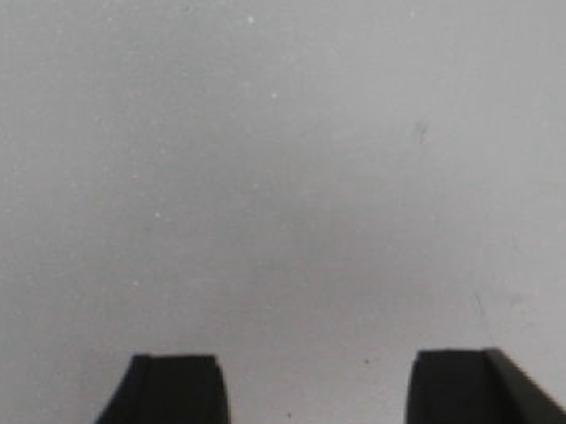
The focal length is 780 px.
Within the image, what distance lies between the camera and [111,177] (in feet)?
0.809

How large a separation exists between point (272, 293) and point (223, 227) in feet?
0.085

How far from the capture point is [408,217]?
245 millimetres

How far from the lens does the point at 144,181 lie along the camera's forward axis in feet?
0.809

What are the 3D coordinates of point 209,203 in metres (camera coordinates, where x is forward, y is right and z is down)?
(0.246, -0.023, -0.003)

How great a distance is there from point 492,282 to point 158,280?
104 mm

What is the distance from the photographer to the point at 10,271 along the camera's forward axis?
242 mm

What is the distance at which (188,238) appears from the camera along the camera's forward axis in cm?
24.4

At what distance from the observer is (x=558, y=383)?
23.8cm

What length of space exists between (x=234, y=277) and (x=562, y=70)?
0.126m

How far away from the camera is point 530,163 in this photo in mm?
249

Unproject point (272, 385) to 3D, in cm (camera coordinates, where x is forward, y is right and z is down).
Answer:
(23.7, -0.3, 5.2)

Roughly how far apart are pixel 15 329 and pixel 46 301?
1.2 centimetres

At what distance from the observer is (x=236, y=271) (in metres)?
0.242

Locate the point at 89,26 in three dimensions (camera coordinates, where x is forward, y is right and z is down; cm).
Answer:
(25.4, -6.3, -6.0)

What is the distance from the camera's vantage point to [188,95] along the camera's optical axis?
0.824 feet

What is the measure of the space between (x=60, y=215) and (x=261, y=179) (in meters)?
0.063
